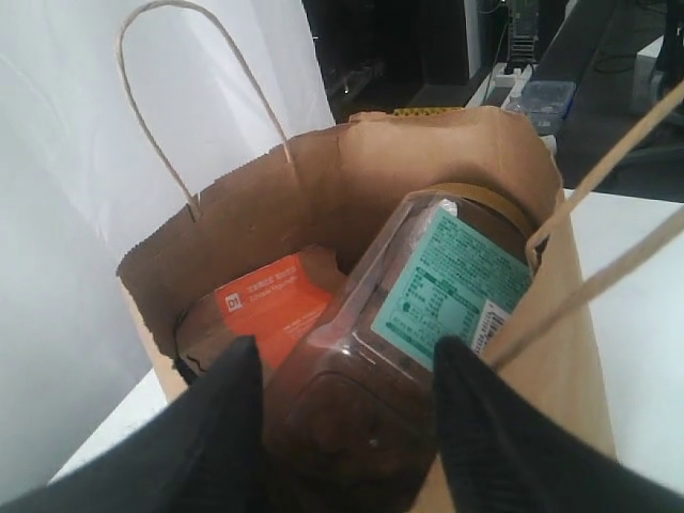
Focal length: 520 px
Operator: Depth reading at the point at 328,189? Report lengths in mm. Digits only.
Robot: 345
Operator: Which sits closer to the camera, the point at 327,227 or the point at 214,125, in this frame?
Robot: point at 327,227
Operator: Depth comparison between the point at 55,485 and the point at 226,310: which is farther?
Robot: point at 226,310
